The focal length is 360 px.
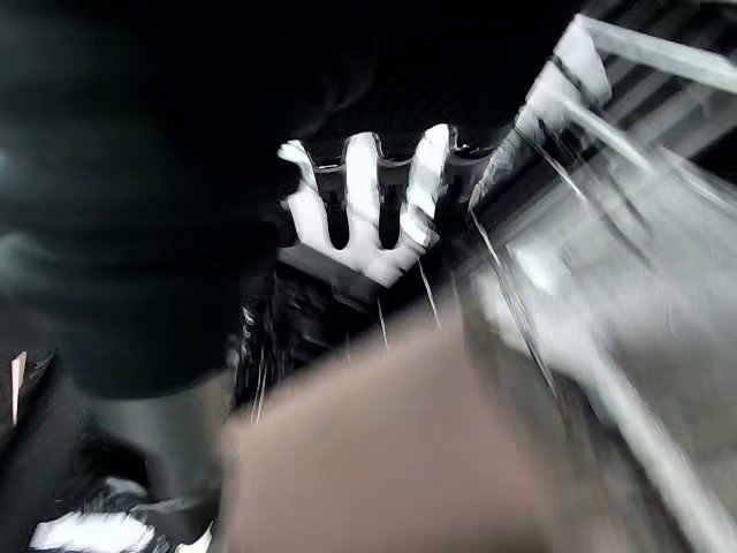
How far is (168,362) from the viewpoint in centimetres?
7.0

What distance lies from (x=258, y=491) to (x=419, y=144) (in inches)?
4.35

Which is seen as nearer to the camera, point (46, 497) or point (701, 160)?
point (46, 497)

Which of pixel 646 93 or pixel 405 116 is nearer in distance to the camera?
pixel 405 116

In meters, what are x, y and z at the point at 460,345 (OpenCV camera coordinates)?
(0.027, 0.013, 0.091)

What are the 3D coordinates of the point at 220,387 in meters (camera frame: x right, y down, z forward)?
(-0.027, 0.019, 0.075)

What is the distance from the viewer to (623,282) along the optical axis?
22.9 centimetres

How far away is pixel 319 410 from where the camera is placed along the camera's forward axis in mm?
120

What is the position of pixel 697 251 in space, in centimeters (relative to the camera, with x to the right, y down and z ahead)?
(19.7, -2.5, 20.7)

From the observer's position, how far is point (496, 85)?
6.5cm

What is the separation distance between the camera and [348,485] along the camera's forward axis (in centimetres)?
7.8

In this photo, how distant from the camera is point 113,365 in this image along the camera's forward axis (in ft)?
0.206

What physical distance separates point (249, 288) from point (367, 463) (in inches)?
1.80

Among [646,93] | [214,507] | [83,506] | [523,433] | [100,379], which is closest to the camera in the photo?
[100,379]

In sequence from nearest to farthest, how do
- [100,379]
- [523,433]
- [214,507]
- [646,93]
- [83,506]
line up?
[100,379]
[523,433]
[214,507]
[83,506]
[646,93]

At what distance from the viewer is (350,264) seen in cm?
23.5

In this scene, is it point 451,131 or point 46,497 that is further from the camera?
point 46,497

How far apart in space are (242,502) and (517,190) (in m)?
0.227

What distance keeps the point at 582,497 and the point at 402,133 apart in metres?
0.140

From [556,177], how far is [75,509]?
302 millimetres

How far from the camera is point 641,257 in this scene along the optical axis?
224 mm

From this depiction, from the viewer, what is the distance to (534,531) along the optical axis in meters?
0.074

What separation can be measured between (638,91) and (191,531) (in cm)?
28.5
